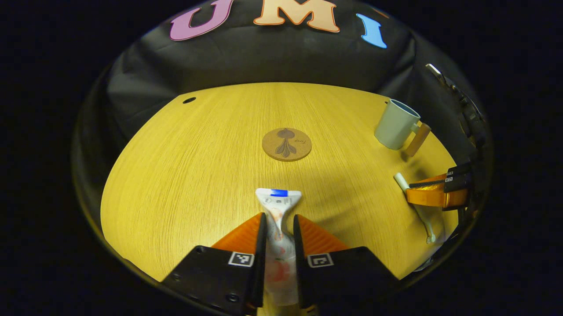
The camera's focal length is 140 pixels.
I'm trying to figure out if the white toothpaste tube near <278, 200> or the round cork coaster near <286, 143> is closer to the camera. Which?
The white toothpaste tube.
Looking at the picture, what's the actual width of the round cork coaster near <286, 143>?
Roughly 8.4cm.
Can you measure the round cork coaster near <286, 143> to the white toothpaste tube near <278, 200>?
Roughly 12.1cm.
